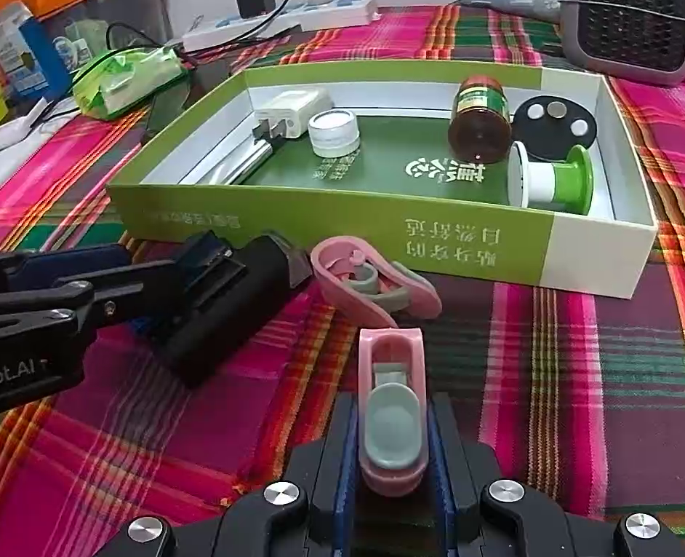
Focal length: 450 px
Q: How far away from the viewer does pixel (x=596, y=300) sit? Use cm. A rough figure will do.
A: About 15 cm.
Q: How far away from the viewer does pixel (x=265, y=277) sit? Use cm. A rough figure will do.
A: About 16 cm.
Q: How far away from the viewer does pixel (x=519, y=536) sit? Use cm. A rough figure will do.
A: About 6 cm.
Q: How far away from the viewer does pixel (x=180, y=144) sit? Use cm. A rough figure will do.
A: About 25 cm.
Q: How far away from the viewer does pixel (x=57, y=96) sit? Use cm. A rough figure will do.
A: About 56 cm.
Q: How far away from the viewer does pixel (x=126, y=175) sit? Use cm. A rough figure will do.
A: About 21 cm.
